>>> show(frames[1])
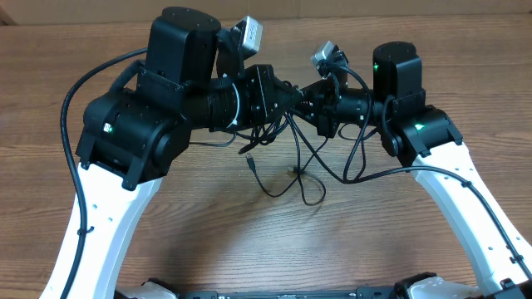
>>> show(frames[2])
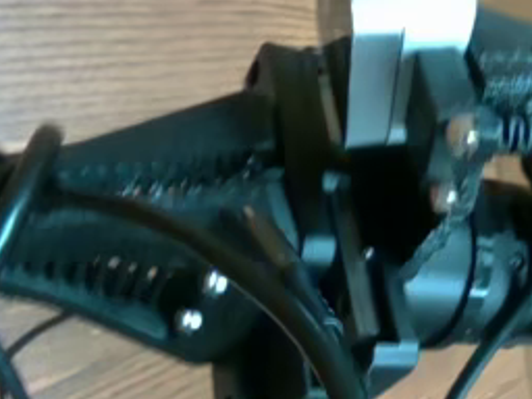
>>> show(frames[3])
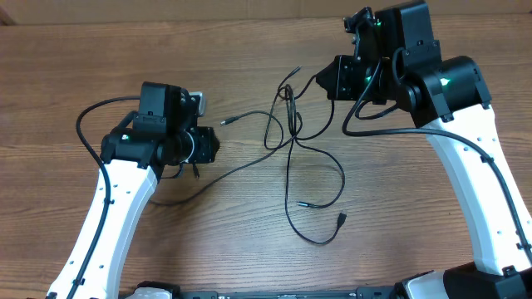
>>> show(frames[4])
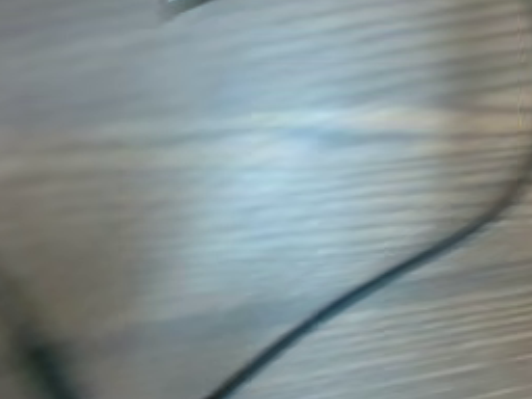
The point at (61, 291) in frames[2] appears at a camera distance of 174 mm.
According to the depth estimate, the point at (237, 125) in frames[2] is 174 mm from the camera.
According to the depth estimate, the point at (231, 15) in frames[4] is 266 mm from the camera.
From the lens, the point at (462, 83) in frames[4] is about 278 mm away.
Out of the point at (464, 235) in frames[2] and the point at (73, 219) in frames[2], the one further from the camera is the point at (464, 235) in frames[2].
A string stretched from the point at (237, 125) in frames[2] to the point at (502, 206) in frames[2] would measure 83 mm.
